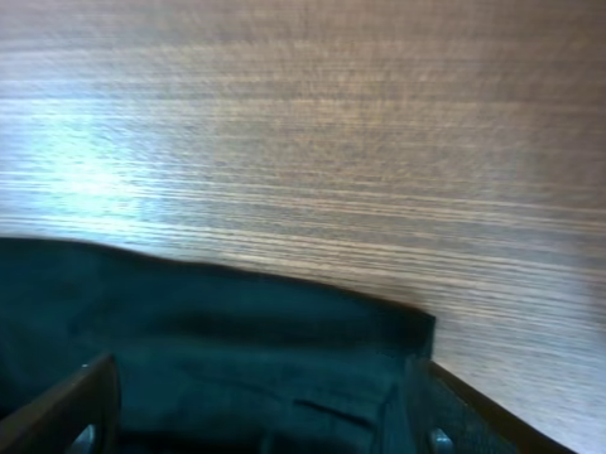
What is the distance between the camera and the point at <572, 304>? I'd estimate 193 mm.
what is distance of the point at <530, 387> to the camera I'd say 197 mm.
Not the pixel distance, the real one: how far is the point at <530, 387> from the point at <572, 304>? Close to 43 mm.
